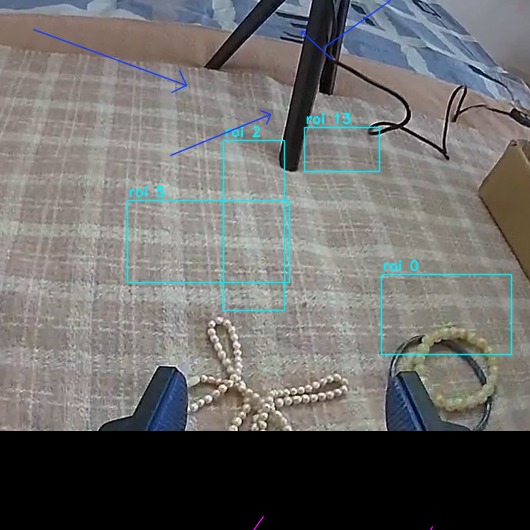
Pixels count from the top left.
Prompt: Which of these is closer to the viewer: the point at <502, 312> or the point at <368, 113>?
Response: the point at <502, 312>

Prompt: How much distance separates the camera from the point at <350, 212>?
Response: 33.4 cm

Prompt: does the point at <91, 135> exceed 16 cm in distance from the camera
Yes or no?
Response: yes

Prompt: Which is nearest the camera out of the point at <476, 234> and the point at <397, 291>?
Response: the point at <397, 291>

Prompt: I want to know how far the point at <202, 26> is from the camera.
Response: 48.3 cm

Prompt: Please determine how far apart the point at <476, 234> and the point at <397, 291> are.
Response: 12.0 cm

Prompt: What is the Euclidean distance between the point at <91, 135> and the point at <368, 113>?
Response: 25.8 cm

